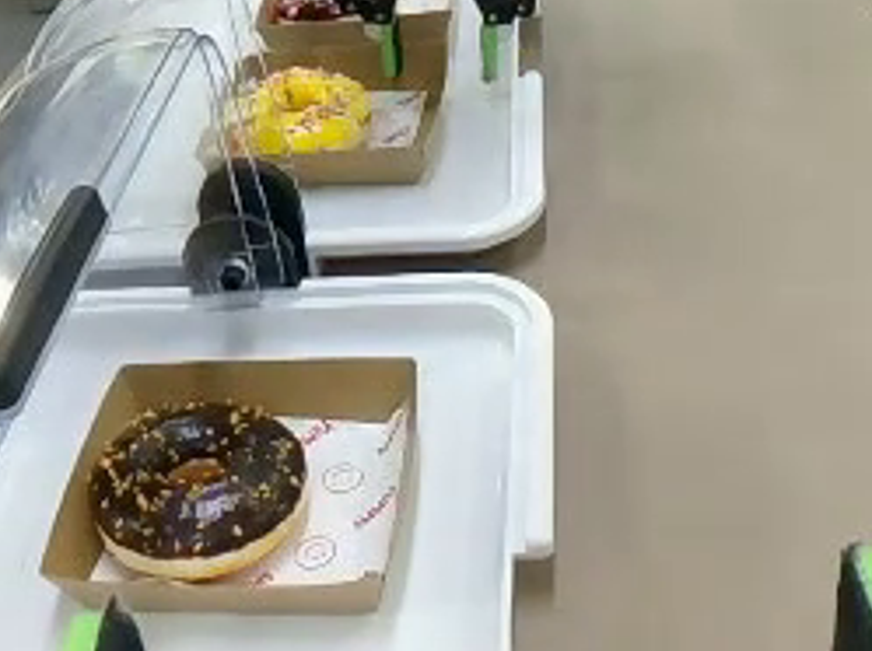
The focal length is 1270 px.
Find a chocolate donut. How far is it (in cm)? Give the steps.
Location: (204, 481)
Edges: (89, 491), (302, 491)
Span in pixels = 302 - 89 = 213 px
True span ≈ 9.0 cm
Distance from the camera = focal length · true span / span in pixels = 1270 · 9.0 / 213 = 53.7 cm
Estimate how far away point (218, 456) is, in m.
0.535
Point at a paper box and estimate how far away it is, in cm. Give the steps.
Location: (358, 393)
Edges: (68, 486), (411, 486)
Span in pixels = 411 - 68 = 343 px
True span ≈ 14.6 cm
Distance from the camera = focal length · true span / span in pixels = 1270 · 14.6 / 343 = 54.1 cm
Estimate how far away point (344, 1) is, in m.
0.764
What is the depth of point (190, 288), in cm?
61.4
